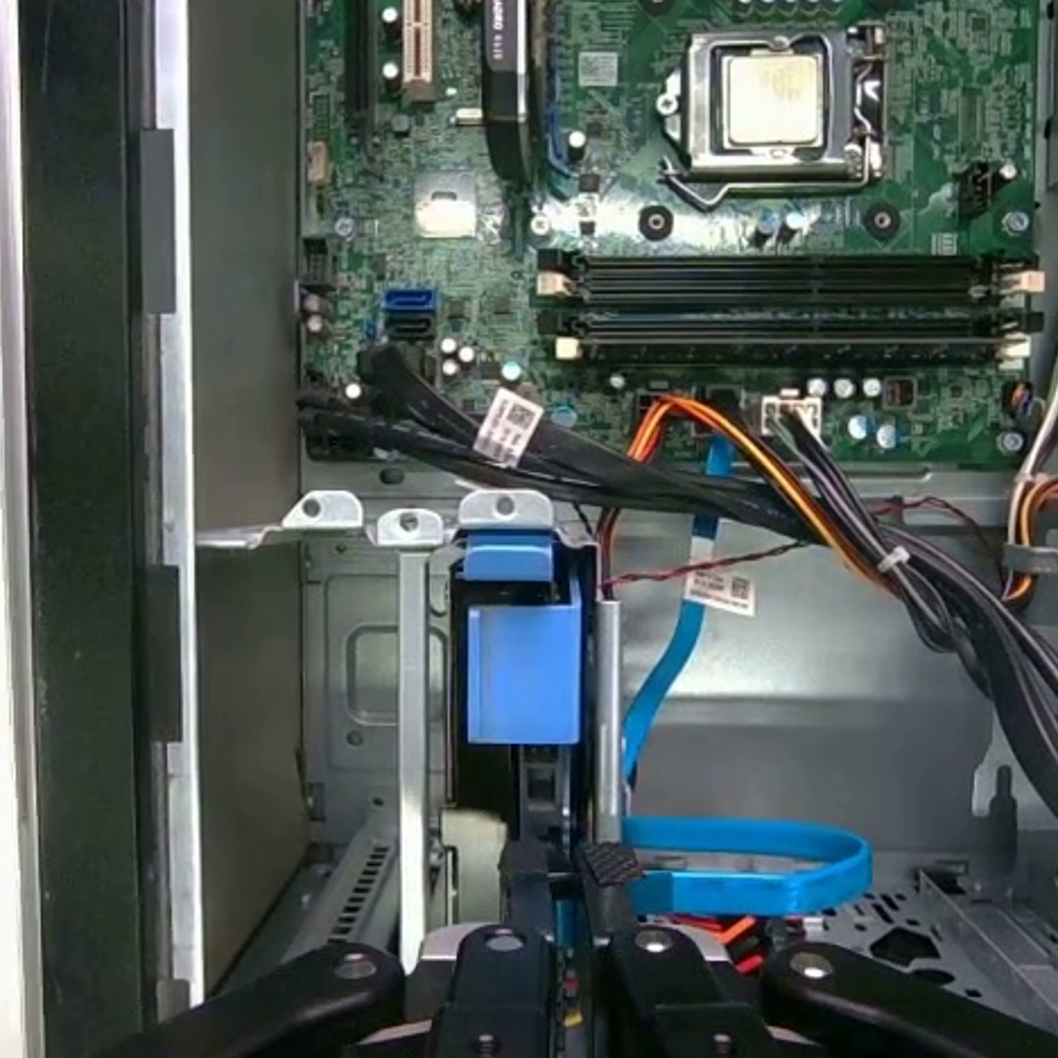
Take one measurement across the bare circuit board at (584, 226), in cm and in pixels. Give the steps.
Real size ≈ 24.5 cm
Opposite edges: (301, 226), (1032, 226)
Size in pixels = 1032 - 301 = 731 px
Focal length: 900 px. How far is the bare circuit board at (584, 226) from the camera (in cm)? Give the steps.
Distance = focal length × real size / size in pixels = 900 × 24.5 / 731 = 30.2 cm
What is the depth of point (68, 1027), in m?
0.159
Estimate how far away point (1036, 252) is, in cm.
28.3
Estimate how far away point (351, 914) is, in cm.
26.7
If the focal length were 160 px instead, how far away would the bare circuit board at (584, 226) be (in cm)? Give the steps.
Distance = focal length × real size / size in pixels = 160 × 24.5 / 731 = 5.4 cm
